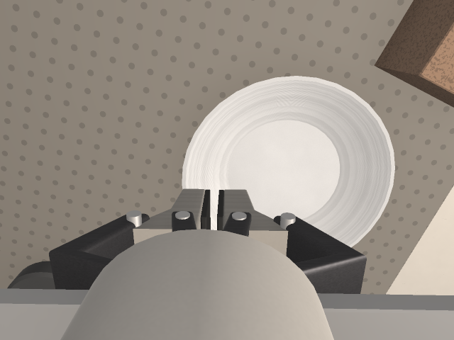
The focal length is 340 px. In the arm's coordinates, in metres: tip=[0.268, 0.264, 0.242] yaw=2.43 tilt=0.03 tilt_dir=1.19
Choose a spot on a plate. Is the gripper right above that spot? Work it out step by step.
Plate: at (296, 154)
Where the gripper would land: (220, 123)
Error right in the picture ≈ 0.066 m
Error up in the picture ≈ -0.030 m
Picture right, in the arm's axes = (cos(yaw), sin(yaw)) = (cos(2.43), sin(2.43)) = (-0.757, 0.653)
Picture up, in the arm's axes = (-sin(yaw), cos(yaw)) = (-0.653, -0.757)
Move = error right × picture right + error up × picture up = 0.066 × (-0.757, 0.653) + (-0.030) × (-0.653, -0.757) = (-0.030, 0.066) m
Goal = tip + move = (0.268, 0.264) + (-0.030, 0.066) = (0.238, 0.330) m
Distance to move = √((-0.030)² + 0.066²) = 0.072 m
Lined up (within 0.02 m)? 0.072 ≥ 0.02, so no
